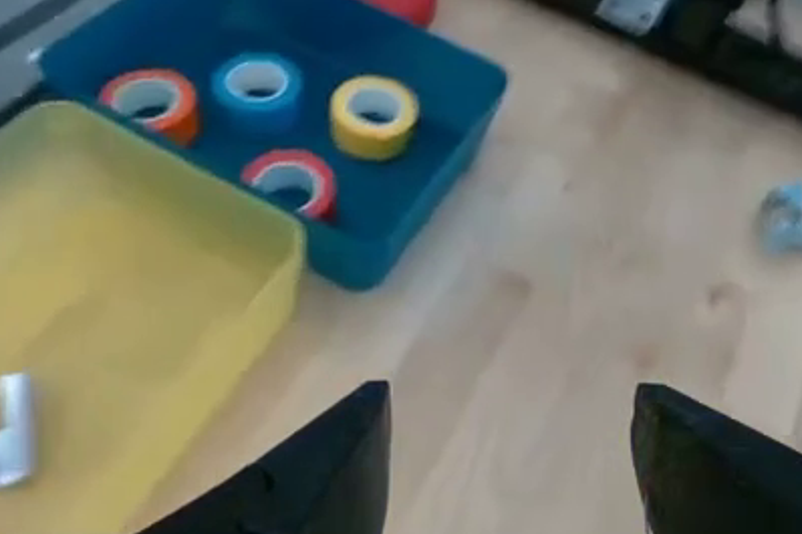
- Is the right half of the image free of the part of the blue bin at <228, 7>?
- Yes.
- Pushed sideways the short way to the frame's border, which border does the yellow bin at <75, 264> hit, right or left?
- Left.
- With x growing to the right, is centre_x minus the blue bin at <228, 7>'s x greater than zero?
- Yes.
